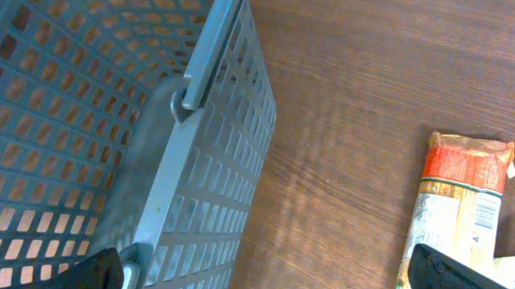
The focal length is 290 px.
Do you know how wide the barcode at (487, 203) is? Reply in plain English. The breadth of the barcode at (487, 203) is about 1.0 inches.
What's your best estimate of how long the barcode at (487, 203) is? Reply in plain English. Lengthwise, the barcode at (487, 203) comes in at around 1.5 inches.
